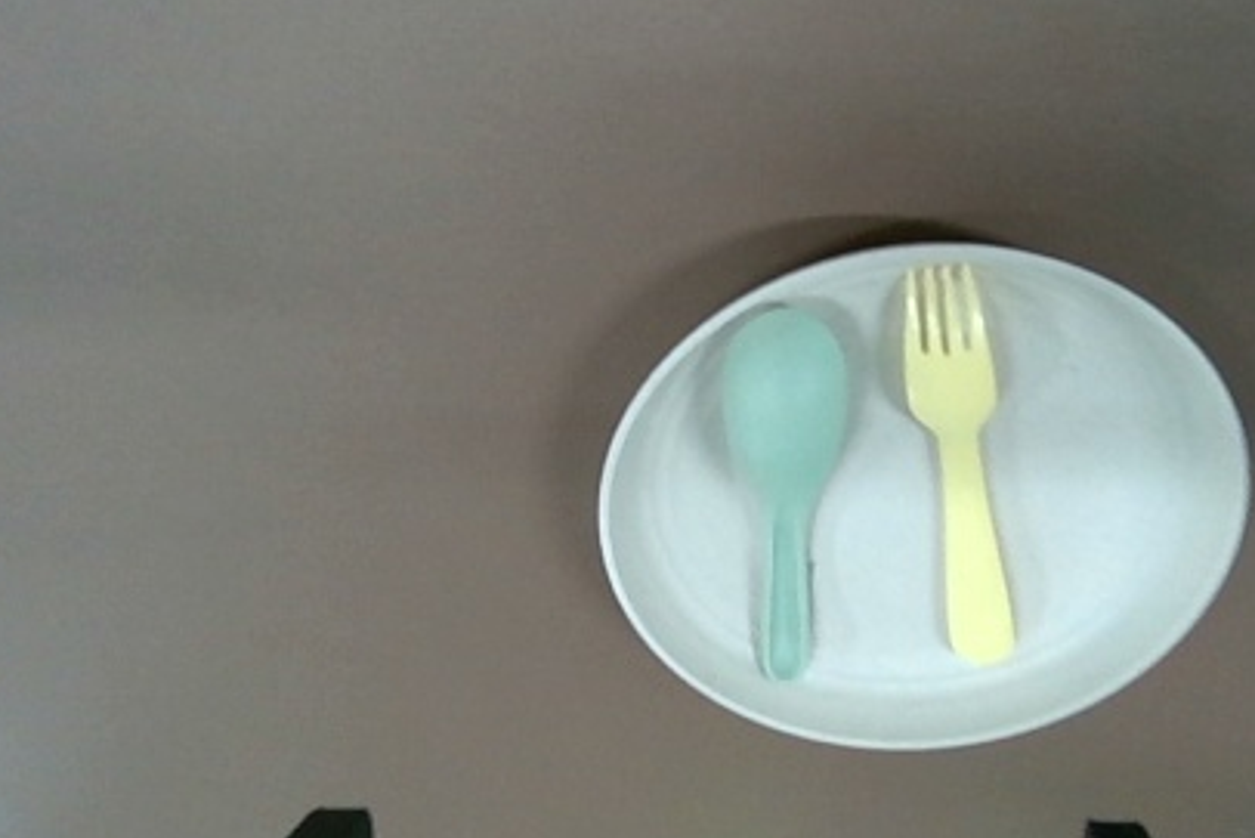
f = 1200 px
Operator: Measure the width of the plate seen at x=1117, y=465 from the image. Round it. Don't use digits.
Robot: Twenty centimetres
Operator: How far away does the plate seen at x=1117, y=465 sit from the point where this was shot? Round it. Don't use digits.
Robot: Thirty-nine centimetres
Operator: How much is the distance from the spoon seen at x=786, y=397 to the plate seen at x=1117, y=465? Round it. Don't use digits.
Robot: Twelve centimetres
